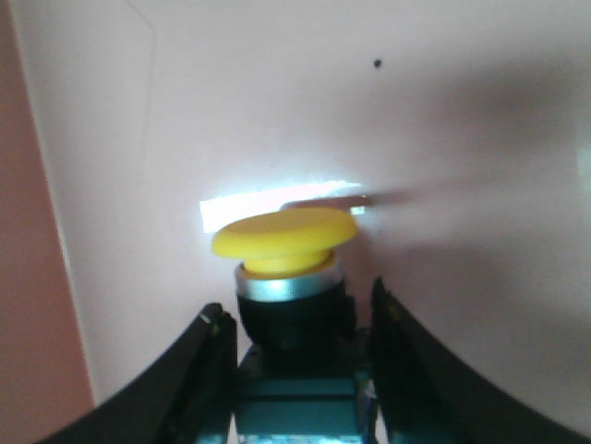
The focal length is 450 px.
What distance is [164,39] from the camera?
16.9 centimetres

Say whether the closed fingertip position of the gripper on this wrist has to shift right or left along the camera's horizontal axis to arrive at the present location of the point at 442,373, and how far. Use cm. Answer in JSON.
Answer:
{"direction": "right", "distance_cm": 2.3}

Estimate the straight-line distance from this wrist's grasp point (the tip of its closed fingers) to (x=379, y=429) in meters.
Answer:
0.047

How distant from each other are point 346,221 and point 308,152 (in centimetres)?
5.7

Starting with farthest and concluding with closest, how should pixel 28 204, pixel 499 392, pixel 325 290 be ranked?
pixel 28 204 → pixel 325 290 → pixel 499 392

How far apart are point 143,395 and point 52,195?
0.130 meters

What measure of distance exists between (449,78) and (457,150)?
2.4cm

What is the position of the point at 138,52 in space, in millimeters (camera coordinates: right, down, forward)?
(-57, -59, 171)

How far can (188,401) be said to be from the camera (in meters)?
0.078

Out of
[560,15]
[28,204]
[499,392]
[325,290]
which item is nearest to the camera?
[499,392]

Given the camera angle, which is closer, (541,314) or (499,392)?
(499,392)

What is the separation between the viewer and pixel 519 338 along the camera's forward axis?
0.519 ft

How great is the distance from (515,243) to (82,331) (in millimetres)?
168

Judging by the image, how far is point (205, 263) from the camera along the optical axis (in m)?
0.176

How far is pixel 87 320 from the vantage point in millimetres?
187

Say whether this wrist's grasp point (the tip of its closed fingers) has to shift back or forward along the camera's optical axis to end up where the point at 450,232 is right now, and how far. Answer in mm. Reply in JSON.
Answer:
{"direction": "forward", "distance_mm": 43}

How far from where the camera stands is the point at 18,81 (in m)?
0.170

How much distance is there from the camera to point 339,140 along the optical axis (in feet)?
0.537

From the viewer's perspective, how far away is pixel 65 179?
0.182 metres

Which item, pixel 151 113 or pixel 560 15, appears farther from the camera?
pixel 151 113

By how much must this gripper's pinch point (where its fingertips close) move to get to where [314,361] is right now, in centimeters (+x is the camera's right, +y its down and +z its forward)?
(0.2, 0.3, -1.1)

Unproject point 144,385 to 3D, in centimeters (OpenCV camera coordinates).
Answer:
(-2.5, 3.0, 7.8)

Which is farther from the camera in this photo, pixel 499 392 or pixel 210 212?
pixel 210 212

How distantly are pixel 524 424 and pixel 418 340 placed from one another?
0.089 ft

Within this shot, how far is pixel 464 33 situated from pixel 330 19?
0.045 meters

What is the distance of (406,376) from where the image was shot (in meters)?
0.086

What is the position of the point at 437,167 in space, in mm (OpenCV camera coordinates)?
(50, -15, 158)
